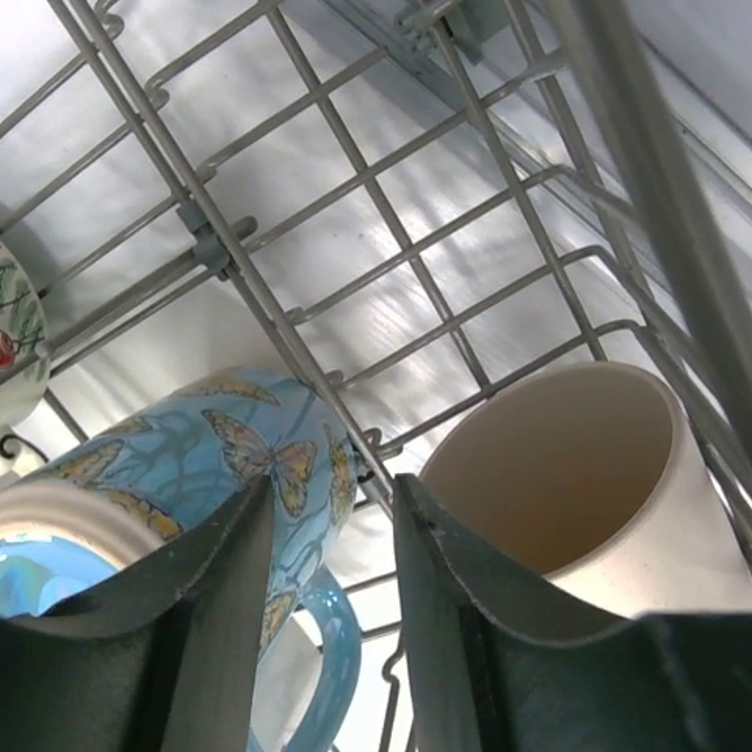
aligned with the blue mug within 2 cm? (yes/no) No
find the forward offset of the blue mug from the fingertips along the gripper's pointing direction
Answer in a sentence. The fingertips would draw level with the blue mug after a forward move of 0.7 cm.
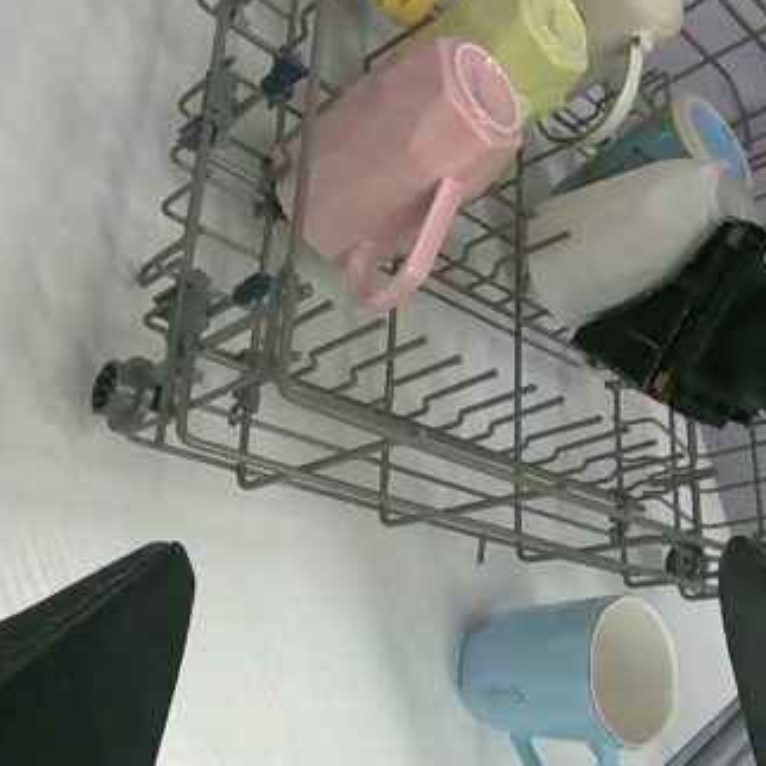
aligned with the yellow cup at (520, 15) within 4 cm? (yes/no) No
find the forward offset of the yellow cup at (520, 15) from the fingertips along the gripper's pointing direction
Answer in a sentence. The fingertips would draw level with the yellow cup at (520, 15) after a forward move of 39.7 cm.
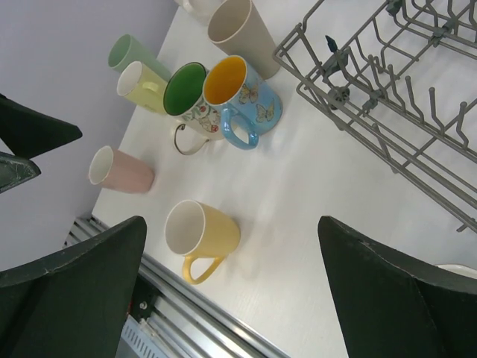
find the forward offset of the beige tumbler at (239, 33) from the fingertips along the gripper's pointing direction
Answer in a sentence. The fingertips would draw level with the beige tumbler at (239, 33) after a forward move of 36.4 cm.
